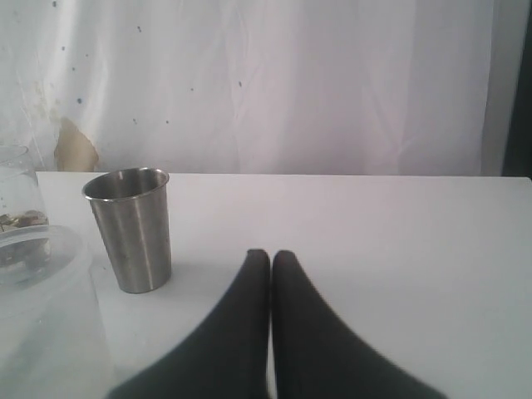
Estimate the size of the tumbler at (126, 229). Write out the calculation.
True size ≈ 13.0 cm
Endpoints: (125, 170), (128, 293)
Size in the image = √((128 − 125)² + (293 − 170)²) = 123 px
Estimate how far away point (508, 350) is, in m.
0.324
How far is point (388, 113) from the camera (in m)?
0.742
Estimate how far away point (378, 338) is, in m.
0.347
